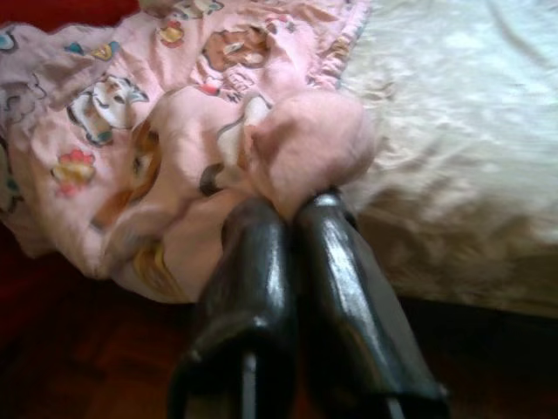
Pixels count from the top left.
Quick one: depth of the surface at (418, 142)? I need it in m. ~0.53 m
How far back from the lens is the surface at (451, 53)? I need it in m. ~0.69 m
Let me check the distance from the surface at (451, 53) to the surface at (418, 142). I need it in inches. ~11 in
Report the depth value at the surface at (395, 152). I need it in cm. ~52 cm
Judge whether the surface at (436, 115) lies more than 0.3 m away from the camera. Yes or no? yes
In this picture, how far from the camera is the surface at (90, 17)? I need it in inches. ~34 in
